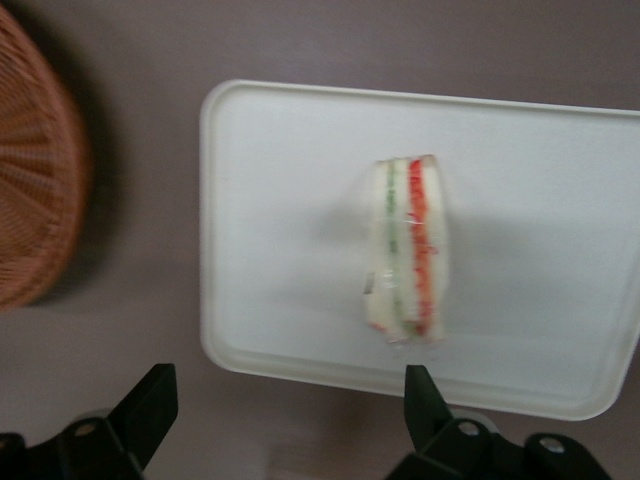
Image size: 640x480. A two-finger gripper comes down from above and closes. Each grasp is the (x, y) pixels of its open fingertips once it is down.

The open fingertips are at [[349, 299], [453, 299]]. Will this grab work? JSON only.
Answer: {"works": true}

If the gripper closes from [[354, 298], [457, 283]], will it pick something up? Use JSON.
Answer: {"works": true}

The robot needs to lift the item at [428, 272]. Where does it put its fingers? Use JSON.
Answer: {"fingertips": [[357, 246], [460, 250]]}

